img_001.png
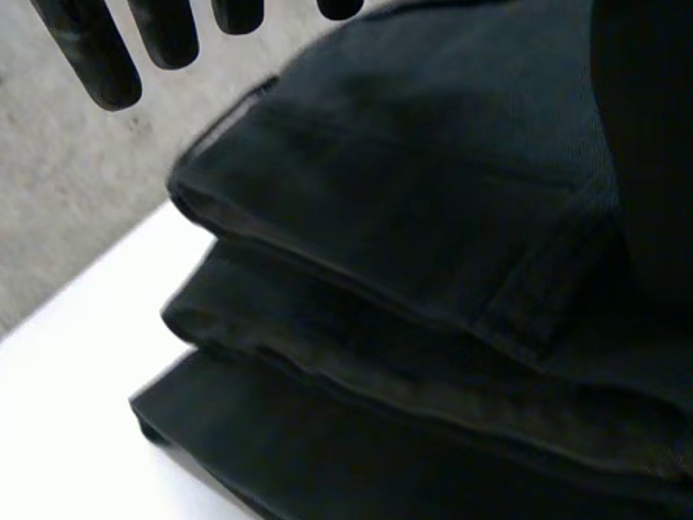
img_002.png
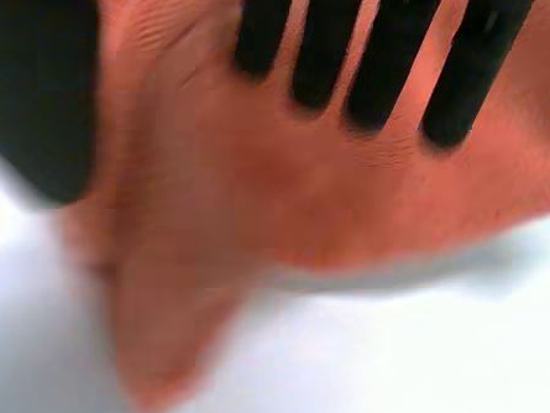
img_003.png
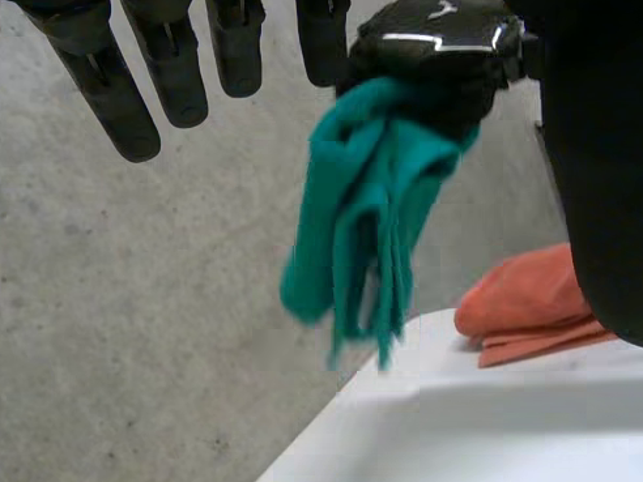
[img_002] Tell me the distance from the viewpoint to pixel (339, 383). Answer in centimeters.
About 25.5 cm from the camera.
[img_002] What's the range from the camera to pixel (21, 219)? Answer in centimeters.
It's 20.3 cm away.
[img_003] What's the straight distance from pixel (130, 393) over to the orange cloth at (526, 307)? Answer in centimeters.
48.1 cm or so.
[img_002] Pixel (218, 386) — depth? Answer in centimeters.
Roughly 21.5 cm from the viewpoint.
